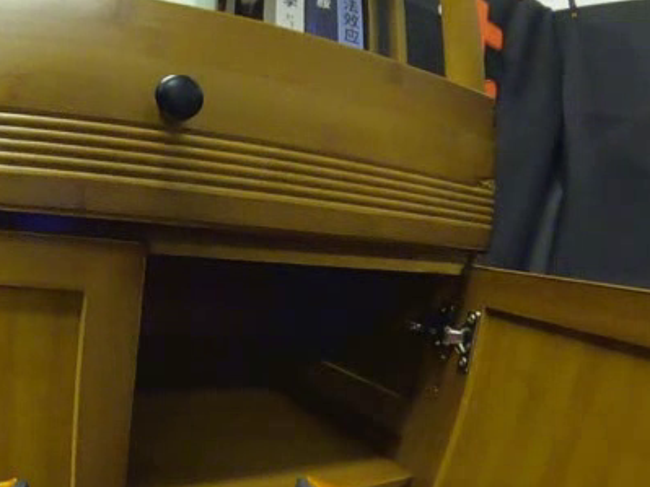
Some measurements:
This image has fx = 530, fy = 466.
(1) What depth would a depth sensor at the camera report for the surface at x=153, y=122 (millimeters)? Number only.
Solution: 258
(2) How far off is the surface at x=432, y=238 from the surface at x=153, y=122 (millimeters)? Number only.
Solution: 211
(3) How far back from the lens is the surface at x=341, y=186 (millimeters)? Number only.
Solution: 325
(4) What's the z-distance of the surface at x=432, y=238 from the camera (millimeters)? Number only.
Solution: 369
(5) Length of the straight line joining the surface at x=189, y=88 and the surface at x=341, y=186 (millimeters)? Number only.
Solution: 117
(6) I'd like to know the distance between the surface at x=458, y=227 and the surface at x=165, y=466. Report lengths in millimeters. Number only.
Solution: 316
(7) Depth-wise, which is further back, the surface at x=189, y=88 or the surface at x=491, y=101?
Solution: surface at x=491, y=101
